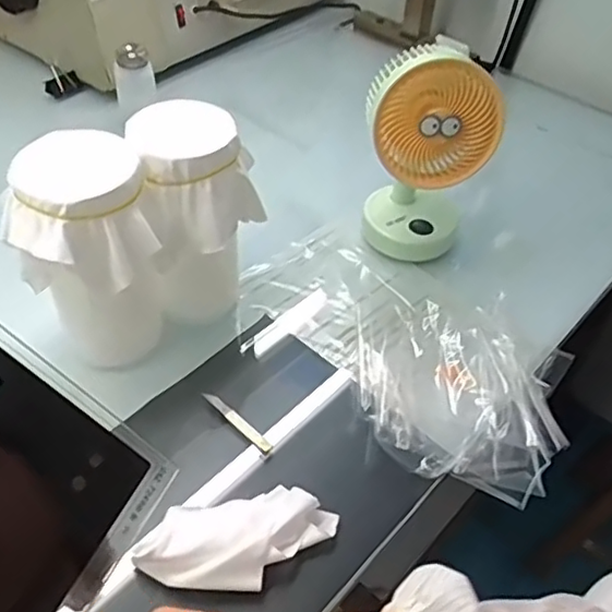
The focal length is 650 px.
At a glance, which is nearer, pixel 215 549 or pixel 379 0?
pixel 215 549

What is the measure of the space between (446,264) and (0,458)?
600mm

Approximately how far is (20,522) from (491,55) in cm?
109.8

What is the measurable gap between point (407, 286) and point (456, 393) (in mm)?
156

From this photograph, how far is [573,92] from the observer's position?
98.9cm

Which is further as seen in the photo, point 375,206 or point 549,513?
point 549,513

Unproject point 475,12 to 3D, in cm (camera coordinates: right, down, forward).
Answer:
(28.6, -49.6, 110.3)

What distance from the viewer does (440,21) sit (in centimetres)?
105.8

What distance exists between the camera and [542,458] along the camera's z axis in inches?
23.03

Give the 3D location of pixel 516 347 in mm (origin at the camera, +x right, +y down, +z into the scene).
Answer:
(213, 42, 659)

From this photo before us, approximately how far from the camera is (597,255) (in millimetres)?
1204

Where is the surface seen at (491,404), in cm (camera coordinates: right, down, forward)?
(17.4, 9.2, 61.2)

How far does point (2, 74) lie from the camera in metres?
1.04

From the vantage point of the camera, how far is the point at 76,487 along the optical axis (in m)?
0.25

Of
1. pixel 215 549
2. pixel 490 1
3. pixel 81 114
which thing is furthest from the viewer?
pixel 490 1

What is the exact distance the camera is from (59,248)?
488mm

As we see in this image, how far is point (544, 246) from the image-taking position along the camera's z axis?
1.26m

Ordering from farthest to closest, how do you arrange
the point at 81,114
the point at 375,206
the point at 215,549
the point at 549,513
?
the point at 549,513
the point at 81,114
the point at 375,206
the point at 215,549

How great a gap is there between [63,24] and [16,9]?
7.5 centimetres

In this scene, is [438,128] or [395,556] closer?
[438,128]

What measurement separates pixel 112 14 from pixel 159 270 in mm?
495

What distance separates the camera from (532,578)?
1.13 m

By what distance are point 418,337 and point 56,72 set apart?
0.68 metres
